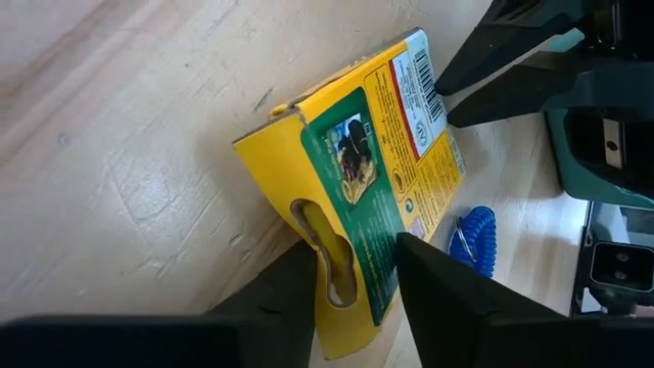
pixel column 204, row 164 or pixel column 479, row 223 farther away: Pixel column 479, row 223
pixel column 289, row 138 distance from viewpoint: 0.07 meters
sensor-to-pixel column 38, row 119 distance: 0.06 meters
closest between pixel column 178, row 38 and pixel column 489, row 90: Pixel column 178, row 38
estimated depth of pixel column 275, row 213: 0.10 meters
